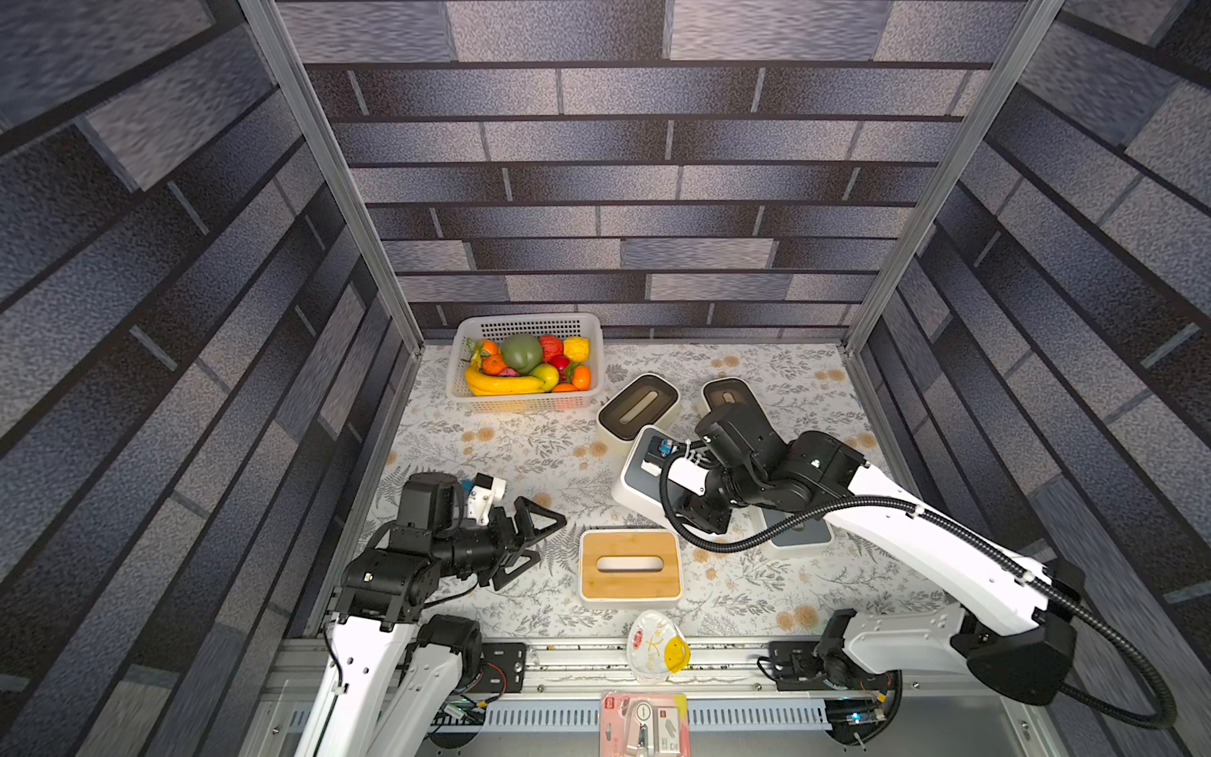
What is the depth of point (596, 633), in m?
0.792
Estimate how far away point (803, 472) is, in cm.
46.9
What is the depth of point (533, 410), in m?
1.079
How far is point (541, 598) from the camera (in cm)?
82.8
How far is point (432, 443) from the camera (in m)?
1.037
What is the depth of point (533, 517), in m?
0.926
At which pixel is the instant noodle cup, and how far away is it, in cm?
(658, 651), 69.1 cm
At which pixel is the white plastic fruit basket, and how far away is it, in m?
(500, 361), 1.100 m
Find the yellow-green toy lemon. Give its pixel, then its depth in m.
(547, 371), 1.061 m
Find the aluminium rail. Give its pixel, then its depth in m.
(716, 658), 0.781 m
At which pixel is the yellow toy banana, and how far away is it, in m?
(480, 385), 1.020 m
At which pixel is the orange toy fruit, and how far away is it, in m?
(581, 376), 1.085 m
